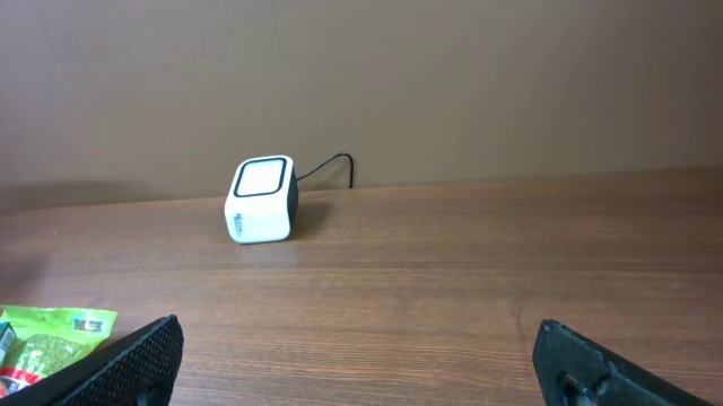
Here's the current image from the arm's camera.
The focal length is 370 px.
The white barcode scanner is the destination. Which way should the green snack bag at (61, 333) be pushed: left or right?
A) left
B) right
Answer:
B
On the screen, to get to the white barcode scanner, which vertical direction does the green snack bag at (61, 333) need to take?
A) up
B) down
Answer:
A
